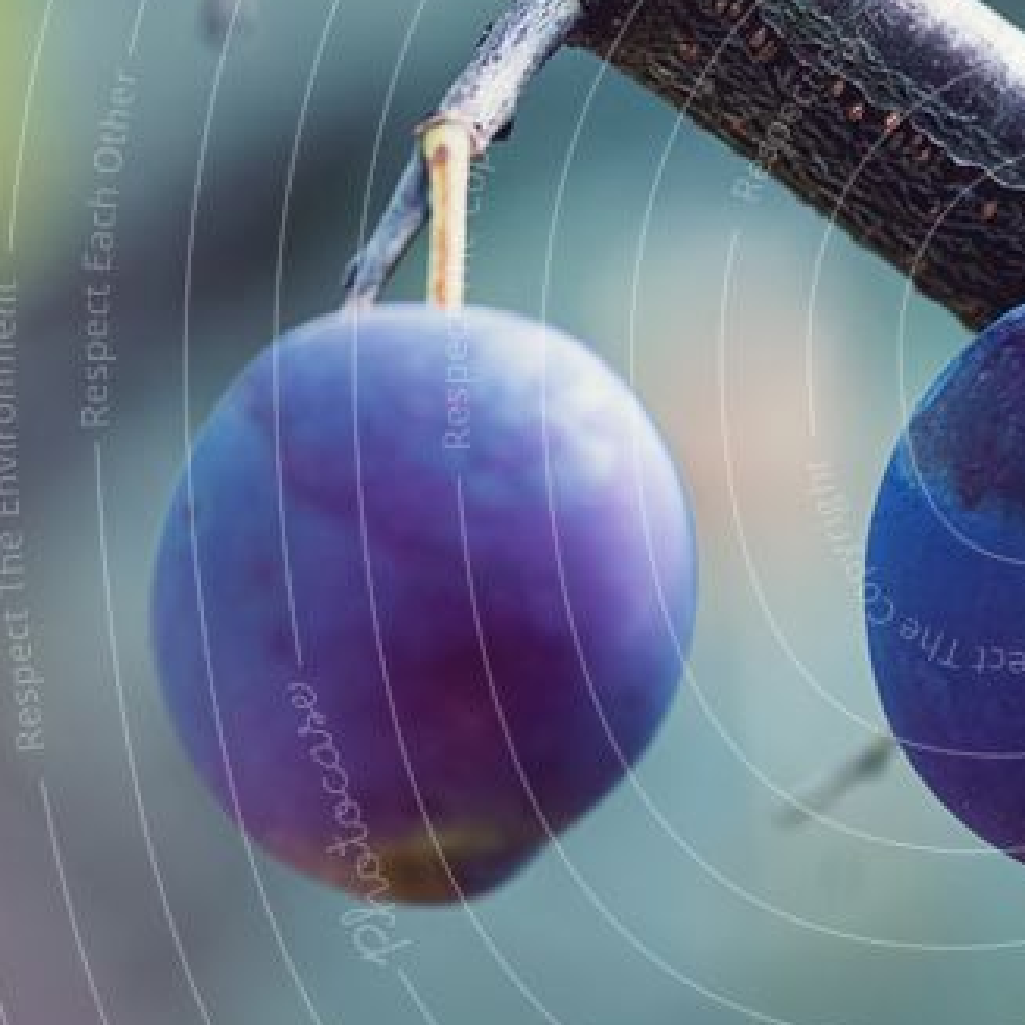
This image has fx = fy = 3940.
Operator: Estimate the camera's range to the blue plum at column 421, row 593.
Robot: 193 mm.
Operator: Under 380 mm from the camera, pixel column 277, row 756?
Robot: Yes.
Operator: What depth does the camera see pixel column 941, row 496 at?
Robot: 204 mm.
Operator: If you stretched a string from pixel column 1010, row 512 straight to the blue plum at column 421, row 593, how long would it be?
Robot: 30 mm.
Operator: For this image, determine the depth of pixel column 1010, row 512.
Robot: 202 mm.
